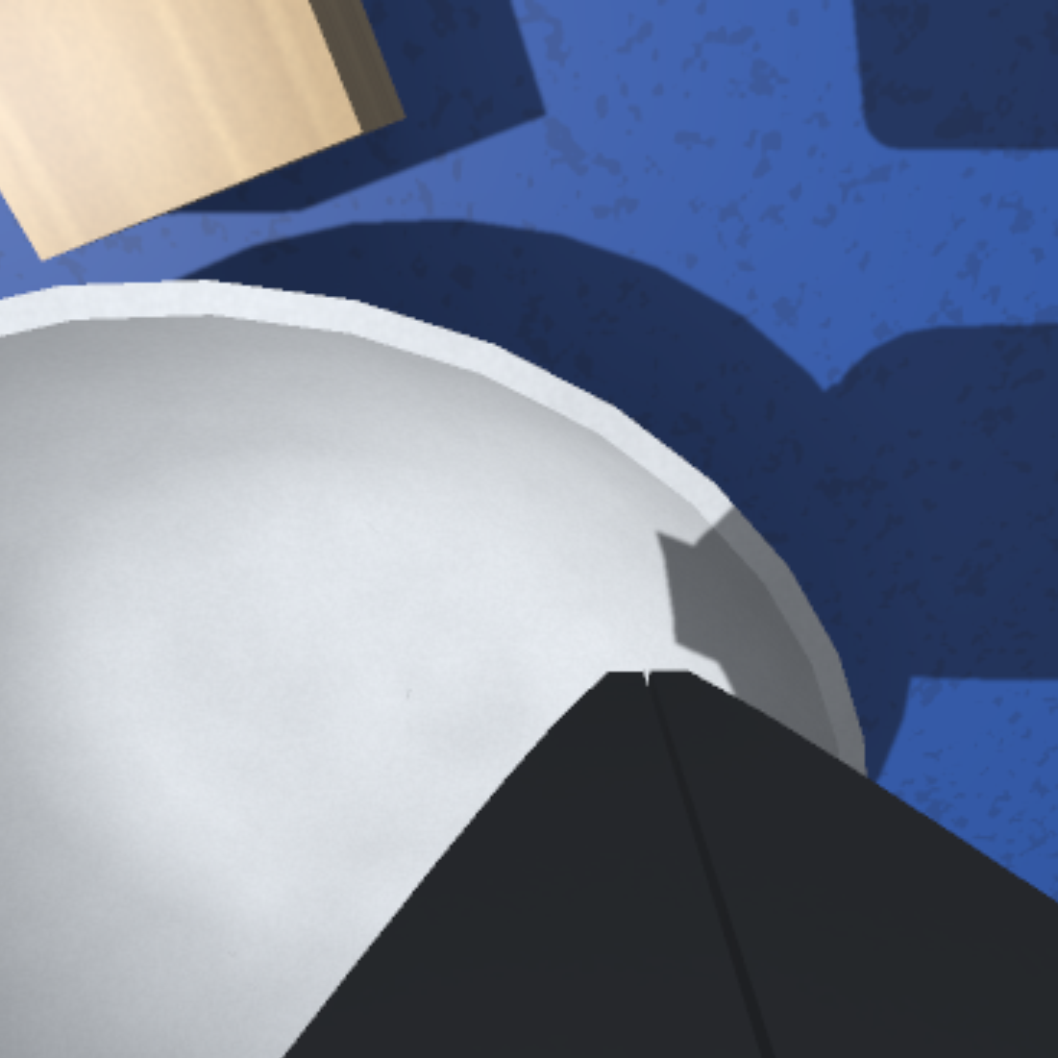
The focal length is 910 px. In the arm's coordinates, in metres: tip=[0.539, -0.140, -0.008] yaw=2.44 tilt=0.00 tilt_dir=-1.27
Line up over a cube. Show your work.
Cube: at (145, 99)
Going straight down, the gripper lands at: (616, 555)
Error right in the picture: about -0.042 m
Error up in the picture: about 0.055 m
Picture right, in the arm's axes = (cos(yaw), sin(yaw)) = (cos(2.44), sin(2.44)) = (-0.764, 0.645)
Picture up, in the arm's axes = (-sin(yaw), cos(yaw)) = (-0.645, -0.764)
Move = error right * picture right + error up * picture up = -0.042 * (-0.764, 0.645) + 0.055 * (-0.645, -0.764) = (-0.003, -0.069) m
Target = tip + move = (0.539, -0.140) + (-0.003, -0.069) = (0.536, -0.209) m
Distance to move = sqrt((-0.003)^2 + (-0.069)^2) = 0.069 m
Lined up already (within 0.02 m)? 0.069 >= 0.02, so no
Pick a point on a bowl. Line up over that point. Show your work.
Bowl: at (209, 664)
Going straight down, the gripper lands at: (616, 555)
Error right in the picture: about -0.061 m
Error up in the picture: about -0.023 m
Picture right, in the arm's axes = (cos(yaw), sin(yaw)) = (cos(2.44), sin(2.44)) = (-0.764, 0.645)
Picture up, in the arm's axes = (-sin(yaw), cos(yaw)) = (-0.645, -0.764)
Move = error right * picture right + error up * picture up = -0.061 * (-0.764, 0.645) + (-0.023) * (-0.645, -0.764) = (0.061, -0.022) m
Target = tip + move = (0.539, -0.140) + (0.061, -0.022) = (0.600, -0.162) m
Distance to move = sqrt(0.061^2 + (-0.022)^2) = 0.065 m
Lined up already (within 0.02 m)? 0.065 >= 0.02, so no
